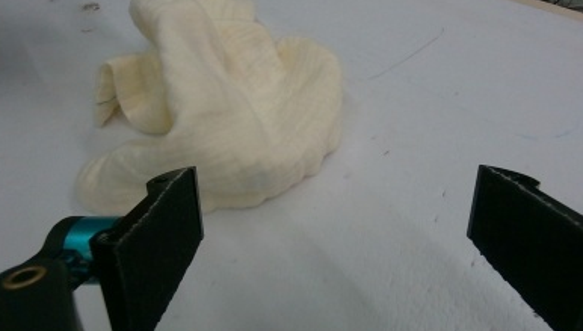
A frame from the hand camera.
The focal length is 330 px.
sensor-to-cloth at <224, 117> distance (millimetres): 152
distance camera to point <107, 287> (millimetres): 63
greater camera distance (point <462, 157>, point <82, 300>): point <462, 157>
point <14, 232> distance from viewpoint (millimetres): 177
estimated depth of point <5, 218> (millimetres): 183
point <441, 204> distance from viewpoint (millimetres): 179
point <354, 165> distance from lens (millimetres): 200
